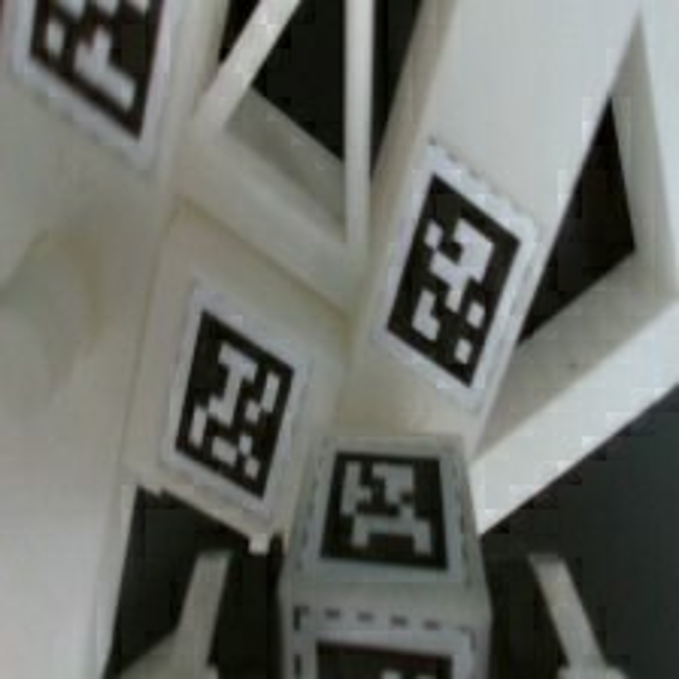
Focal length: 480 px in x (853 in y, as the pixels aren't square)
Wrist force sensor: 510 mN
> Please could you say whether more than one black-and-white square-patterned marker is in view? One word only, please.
Yes
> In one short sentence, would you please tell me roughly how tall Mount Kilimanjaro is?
Mount Kilimanjaro is about 5,895 metres tall.
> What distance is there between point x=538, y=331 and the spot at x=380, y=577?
15.6 centimetres
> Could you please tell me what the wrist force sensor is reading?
510 mN
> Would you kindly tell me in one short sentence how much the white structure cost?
I'm sorry, but I can't tell its price from a photo.
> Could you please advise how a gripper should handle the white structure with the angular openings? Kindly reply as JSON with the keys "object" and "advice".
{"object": "white structure with angular openings", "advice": "Approach slowly, grip a solid bar gently, and avoid catching the fingers in the openings."}
